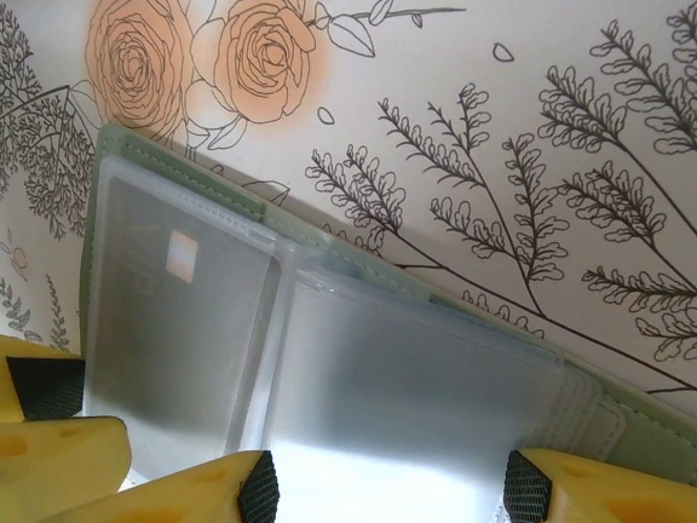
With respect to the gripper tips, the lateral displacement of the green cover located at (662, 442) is 1.8 inches right.
